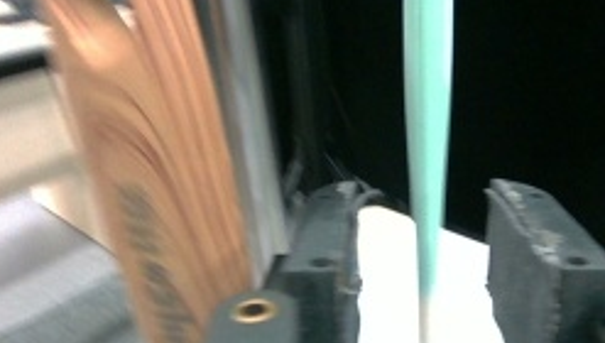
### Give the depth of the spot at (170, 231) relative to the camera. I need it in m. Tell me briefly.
About 0.10 metres from the camera.

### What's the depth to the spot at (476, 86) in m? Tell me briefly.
Estimated at 1.26 metres.

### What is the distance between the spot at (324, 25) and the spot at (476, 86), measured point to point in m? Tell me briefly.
Roughly 0.46 metres in a straight line.

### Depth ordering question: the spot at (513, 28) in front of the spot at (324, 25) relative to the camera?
yep

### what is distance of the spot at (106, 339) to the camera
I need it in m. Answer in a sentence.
It's about 1.56 metres away.

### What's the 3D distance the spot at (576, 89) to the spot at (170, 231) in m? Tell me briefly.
roughly 1.19 metres

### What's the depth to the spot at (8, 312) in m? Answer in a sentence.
It's roughly 1.71 metres from the lens.

